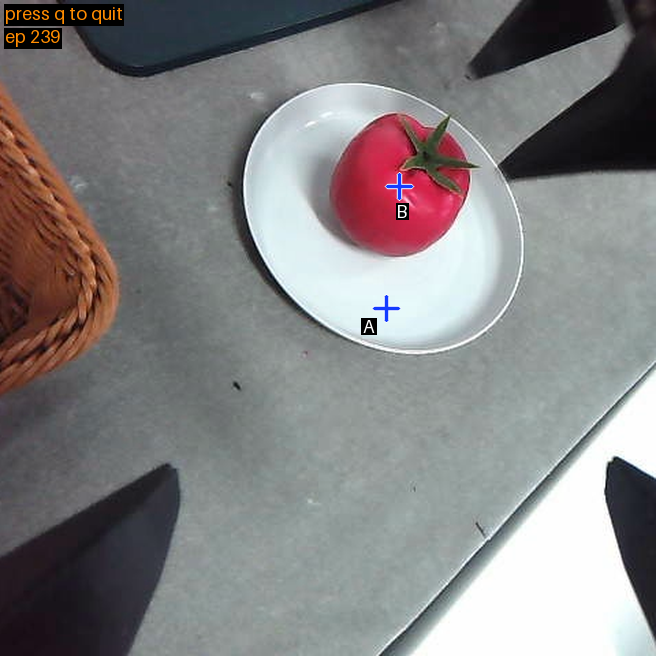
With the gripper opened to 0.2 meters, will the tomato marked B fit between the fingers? Yes.
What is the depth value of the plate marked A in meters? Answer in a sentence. From the lens, the plate marked A is about 0.379 meters away.
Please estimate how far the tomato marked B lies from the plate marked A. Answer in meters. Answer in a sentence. Measured point to point, the tomato marked B and the plate marked A are 0.077 meters apart.
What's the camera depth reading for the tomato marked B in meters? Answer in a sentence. From the lens, the tomato marked B is about 0.340 meters away.
